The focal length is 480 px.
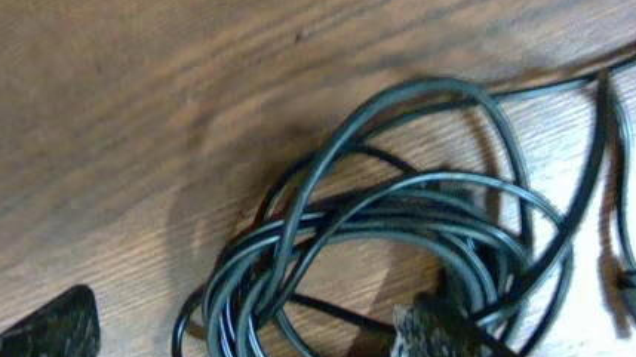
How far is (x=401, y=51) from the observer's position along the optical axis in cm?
15.5

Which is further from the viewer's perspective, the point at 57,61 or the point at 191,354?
the point at 191,354

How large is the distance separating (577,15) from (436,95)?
0.167 ft

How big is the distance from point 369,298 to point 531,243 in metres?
0.057

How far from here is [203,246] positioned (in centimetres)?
16.1

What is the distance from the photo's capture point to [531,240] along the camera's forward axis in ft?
0.559

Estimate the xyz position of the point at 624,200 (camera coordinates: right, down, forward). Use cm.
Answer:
(10.1, 0.7, 17.3)

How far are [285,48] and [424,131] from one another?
53 mm

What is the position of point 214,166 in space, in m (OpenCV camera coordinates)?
(-0.034, -0.004, 0.155)

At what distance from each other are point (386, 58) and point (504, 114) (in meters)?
0.041

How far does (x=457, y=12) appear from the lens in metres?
0.155

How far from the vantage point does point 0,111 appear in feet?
0.470

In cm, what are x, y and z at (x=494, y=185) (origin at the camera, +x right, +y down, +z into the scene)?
(5.5, 0.2, 16.1)

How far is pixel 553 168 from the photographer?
0.556 ft

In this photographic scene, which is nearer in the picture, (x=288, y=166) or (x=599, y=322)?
(x=288, y=166)

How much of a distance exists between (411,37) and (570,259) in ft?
0.302

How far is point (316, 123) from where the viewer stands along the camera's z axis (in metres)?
0.156

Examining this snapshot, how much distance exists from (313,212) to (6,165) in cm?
10.2

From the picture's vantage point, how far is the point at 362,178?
0.162 m

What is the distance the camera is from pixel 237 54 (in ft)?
0.488
